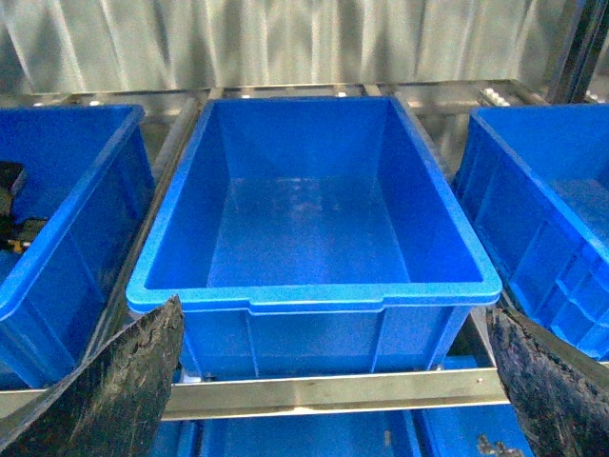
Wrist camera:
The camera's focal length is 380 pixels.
In camera coordinates, the point at 476,84 has a depth of 1226 mm.
A string stretched from the point at 309,85 to the point at 73,338 would measure 1030 mm.
The segment joining the point at 471,24 and the point at 347,244 has a length of 939 mm.
From the lens, the point at 309,85 is about 1233 mm away.
The estimated depth of the point at 471,24 from the camera is 1153 mm.
Seen from the camera, of the point at 428,88 and the point at 73,338 the further one is the point at 428,88.
From the viewpoint of this photo, the point at 231,405 is 437 mm away.
